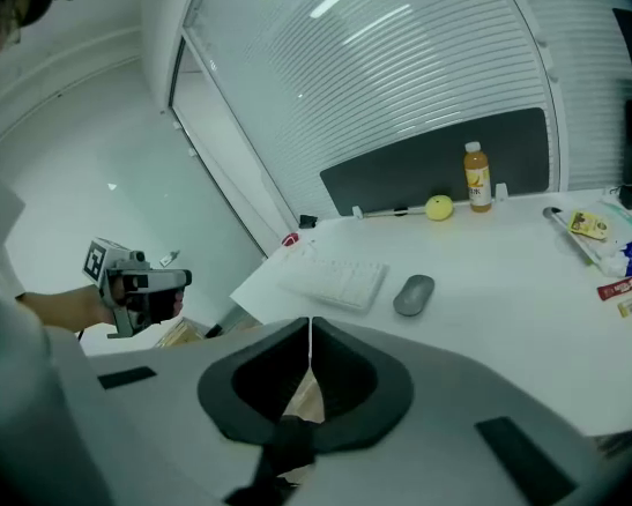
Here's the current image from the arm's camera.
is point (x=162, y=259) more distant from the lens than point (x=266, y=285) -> yes
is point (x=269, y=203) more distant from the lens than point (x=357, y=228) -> yes
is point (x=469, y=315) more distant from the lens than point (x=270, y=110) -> no
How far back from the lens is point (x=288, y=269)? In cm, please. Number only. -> 67.5
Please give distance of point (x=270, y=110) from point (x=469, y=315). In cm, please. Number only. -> 95.0
